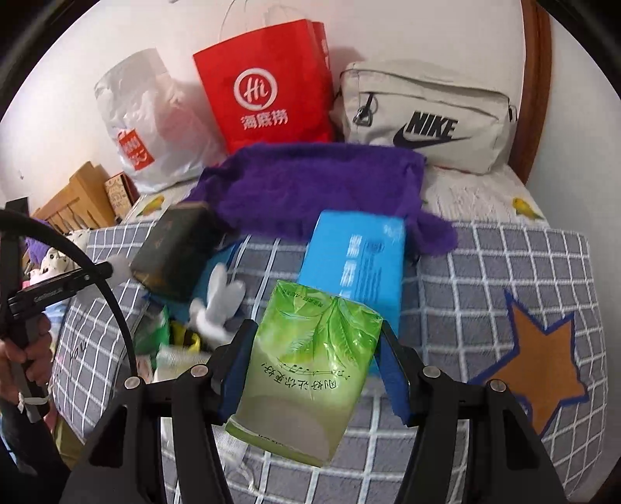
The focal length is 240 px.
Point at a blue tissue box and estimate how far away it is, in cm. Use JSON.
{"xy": [355, 260], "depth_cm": 19.6}
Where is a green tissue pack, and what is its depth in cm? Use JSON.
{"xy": [307, 372], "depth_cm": 9.3}
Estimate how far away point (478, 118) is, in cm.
28.9
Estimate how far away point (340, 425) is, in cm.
8.3
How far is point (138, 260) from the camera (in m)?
0.239
